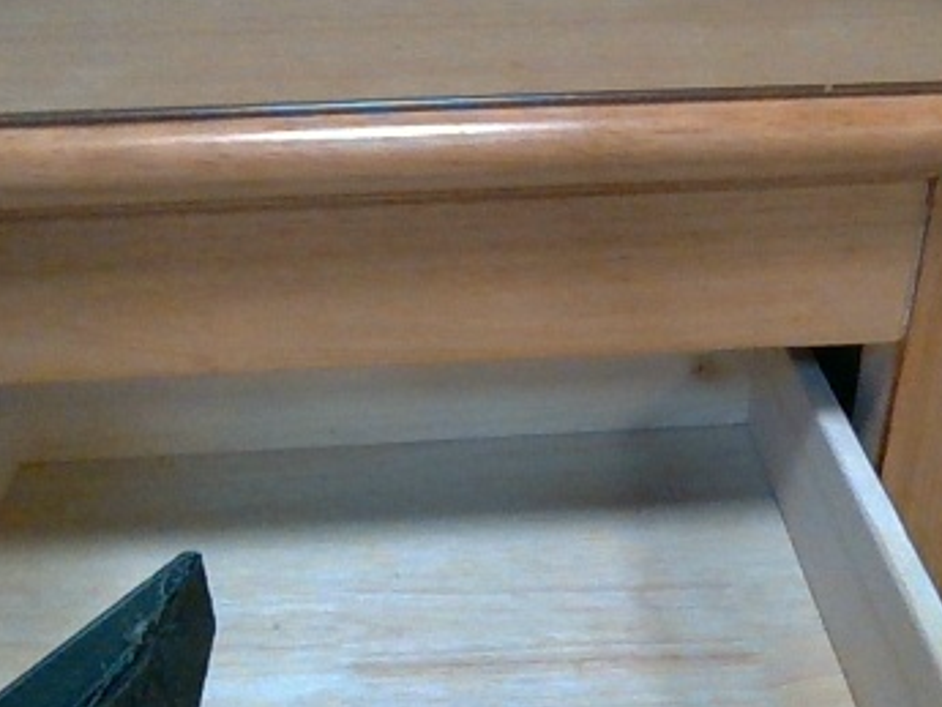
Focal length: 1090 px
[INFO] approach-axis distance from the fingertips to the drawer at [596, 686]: 19 centimetres
